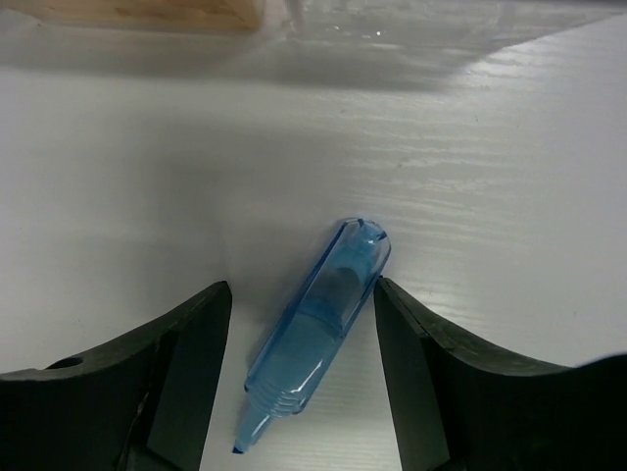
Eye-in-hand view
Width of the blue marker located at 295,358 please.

1.0 inches

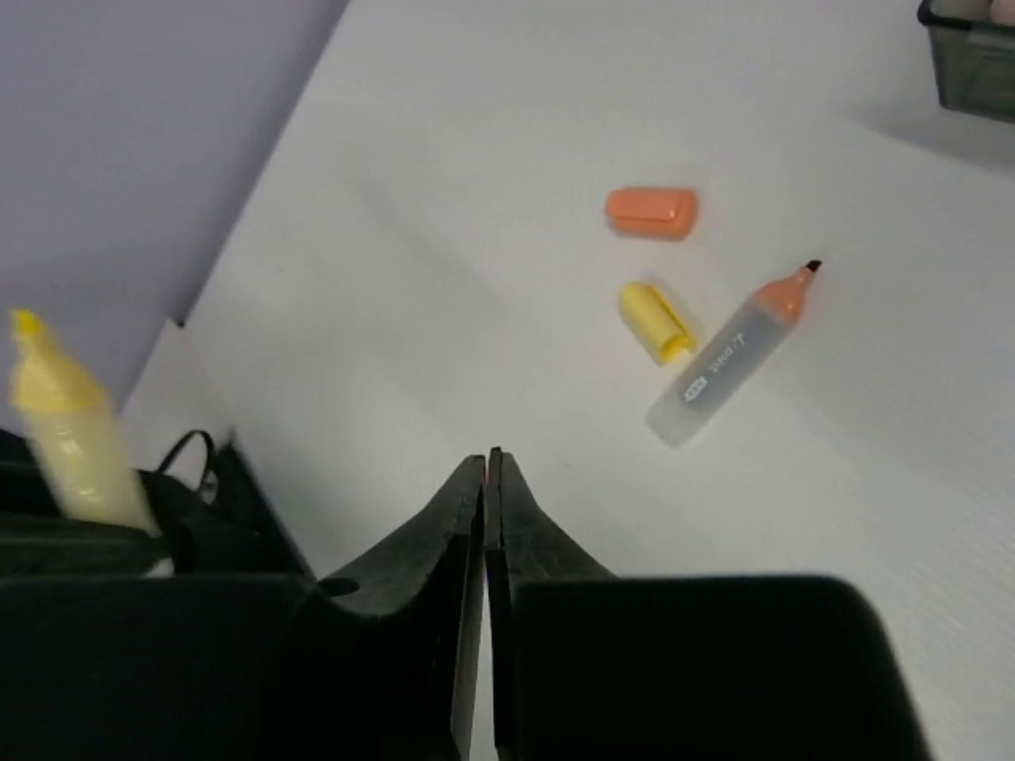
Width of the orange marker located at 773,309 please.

0.9 inches

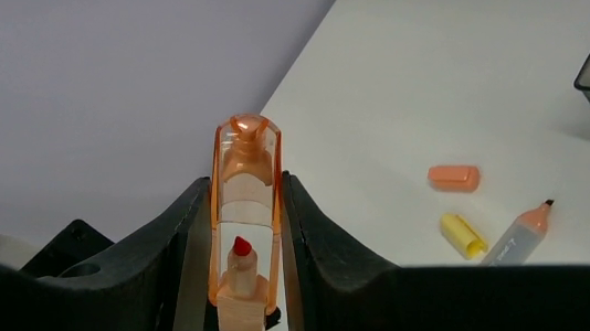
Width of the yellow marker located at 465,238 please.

1.0 inches

